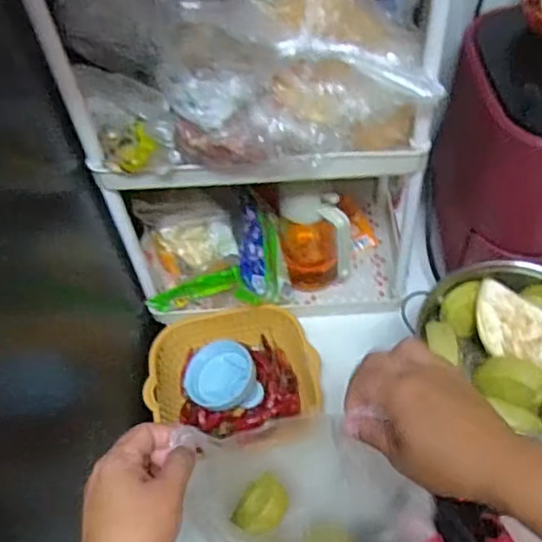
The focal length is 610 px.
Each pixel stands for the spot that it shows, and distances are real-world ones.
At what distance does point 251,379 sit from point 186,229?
0.211m

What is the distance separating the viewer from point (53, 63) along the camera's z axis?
1.695ft

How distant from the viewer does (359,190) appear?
36.42 inches

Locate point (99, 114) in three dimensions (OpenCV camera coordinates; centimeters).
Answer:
(-15.5, -14.2, 57.3)

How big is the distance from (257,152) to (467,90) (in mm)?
266

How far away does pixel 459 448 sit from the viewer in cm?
36.3

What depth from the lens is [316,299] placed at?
821mm

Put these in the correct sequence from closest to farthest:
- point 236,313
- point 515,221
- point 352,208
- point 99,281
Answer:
point 515,221 < point 99,281 < point 236,313 < point 352,208

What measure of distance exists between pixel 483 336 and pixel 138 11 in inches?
16.45

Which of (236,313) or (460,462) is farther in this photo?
(236,313)

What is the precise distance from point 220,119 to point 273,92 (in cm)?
5.3

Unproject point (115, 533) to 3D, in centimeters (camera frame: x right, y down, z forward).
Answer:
(-9.3, 15.9, 37.4)

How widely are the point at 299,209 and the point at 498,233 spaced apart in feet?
0.744

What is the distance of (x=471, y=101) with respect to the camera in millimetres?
650

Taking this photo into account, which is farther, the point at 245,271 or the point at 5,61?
the point at 245,271

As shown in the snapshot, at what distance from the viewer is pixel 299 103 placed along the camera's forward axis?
21.58 inches

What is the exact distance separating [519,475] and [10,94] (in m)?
0.496

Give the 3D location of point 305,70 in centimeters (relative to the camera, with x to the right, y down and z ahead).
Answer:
(3.0, -17.0, 52.5)

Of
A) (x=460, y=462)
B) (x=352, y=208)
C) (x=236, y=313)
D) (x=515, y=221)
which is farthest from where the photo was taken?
(x=352, y=208)

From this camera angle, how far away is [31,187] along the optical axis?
1.929ft

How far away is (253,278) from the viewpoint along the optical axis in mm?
723

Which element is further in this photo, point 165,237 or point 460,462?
point 165,237

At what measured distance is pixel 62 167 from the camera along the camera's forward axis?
0.614 m
